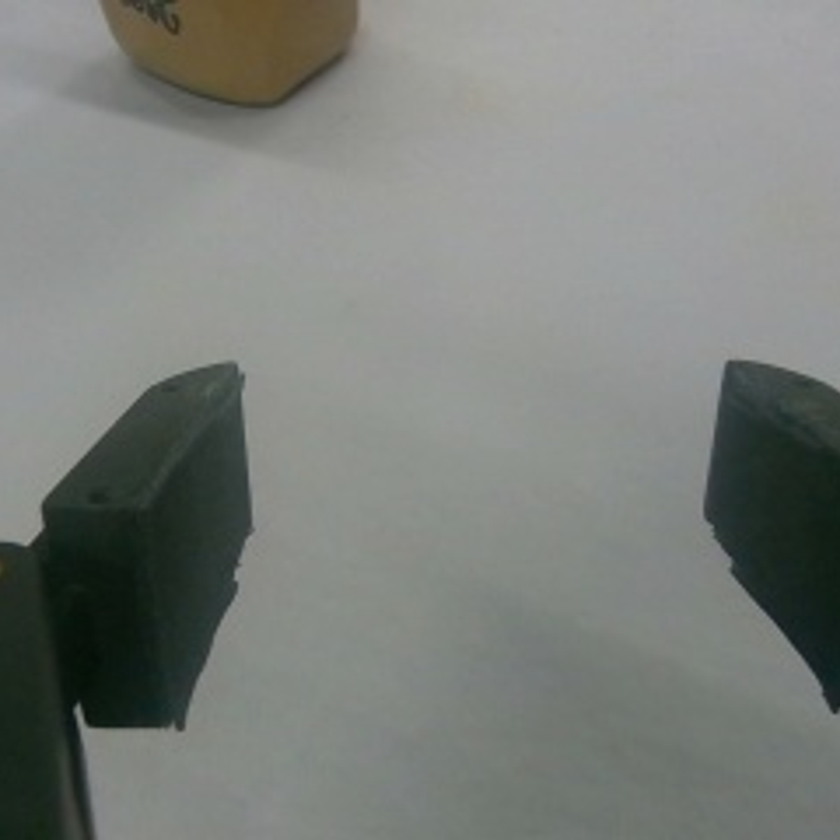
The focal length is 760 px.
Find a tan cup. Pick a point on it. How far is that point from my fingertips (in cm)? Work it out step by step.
Where the fingertips would meet: at (486, 464), depth ≈ 11.2 cm
Tan cup: at (239, 50), depth ≈ 22.9 cm
Ahead = object depth − fingertip depth = 22.9 − 11.2 = 11.7 cm
Right of the fingertips ≈ -6.5 cm
Down from the fingertips ≈ -11.8 cm
Straight-line distance = √(ahead² + right² + down²) = √(11.7² + (-6.5)² + (-11.8)²) = 17.8 cm
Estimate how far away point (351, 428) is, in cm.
17.1
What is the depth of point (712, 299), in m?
0.190
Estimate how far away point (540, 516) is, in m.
0.156
